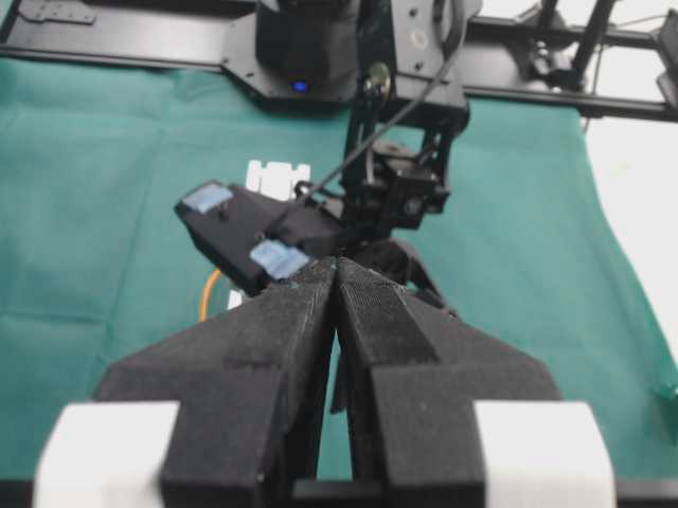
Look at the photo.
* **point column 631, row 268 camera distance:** 64 cm
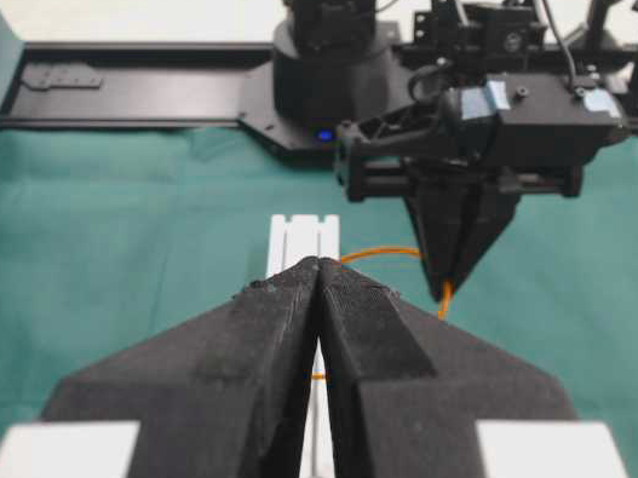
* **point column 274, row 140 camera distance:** 73 cm
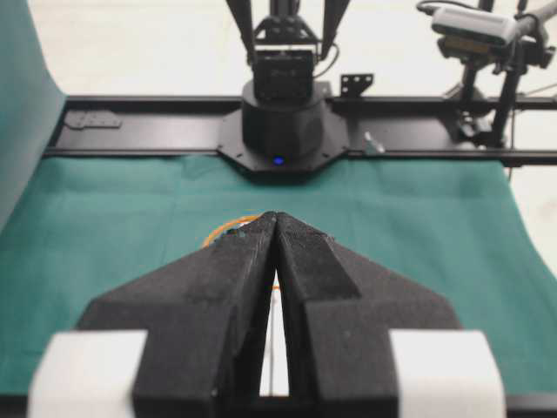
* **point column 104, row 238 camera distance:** 70 cm
